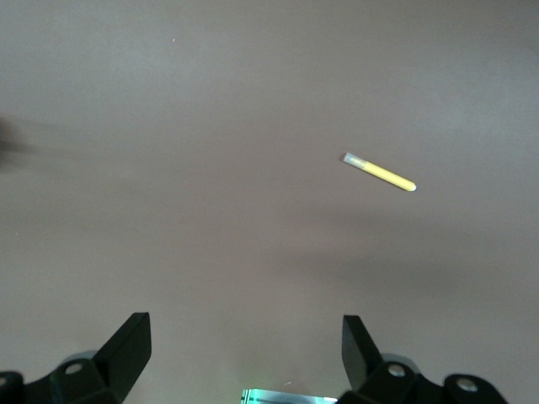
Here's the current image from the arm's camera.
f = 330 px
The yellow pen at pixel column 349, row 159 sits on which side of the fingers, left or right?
Right

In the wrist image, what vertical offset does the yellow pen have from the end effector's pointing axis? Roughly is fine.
Up by 9 centimeters

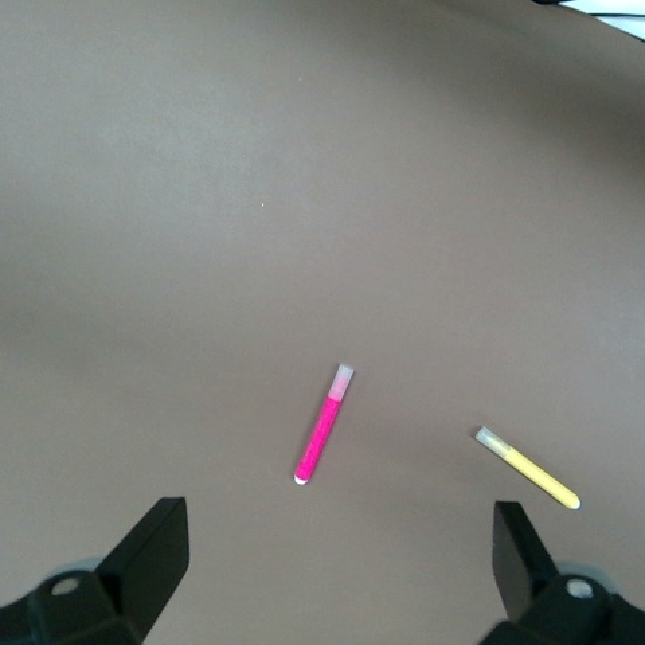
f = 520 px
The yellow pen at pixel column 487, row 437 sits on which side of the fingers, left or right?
Right

